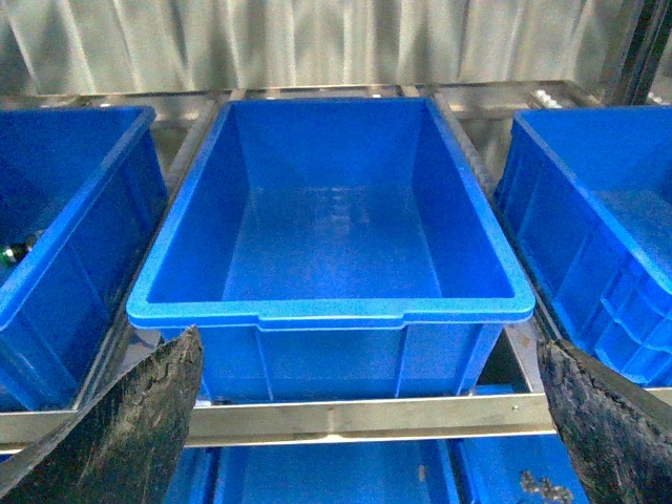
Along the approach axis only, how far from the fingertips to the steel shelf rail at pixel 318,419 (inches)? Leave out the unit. 8.1
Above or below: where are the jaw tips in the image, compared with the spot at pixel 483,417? above
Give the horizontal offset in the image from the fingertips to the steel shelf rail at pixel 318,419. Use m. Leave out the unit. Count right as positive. -0.026
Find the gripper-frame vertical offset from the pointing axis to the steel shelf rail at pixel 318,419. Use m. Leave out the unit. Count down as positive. 0.284
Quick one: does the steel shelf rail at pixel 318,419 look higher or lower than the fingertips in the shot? lower
